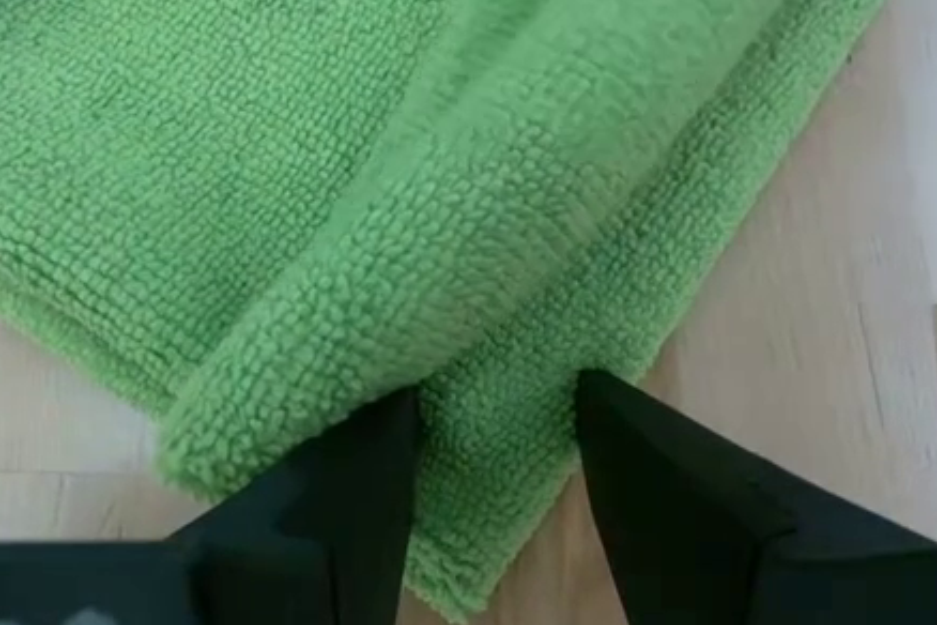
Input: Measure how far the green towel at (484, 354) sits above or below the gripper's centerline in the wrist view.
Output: up: 0.9cm
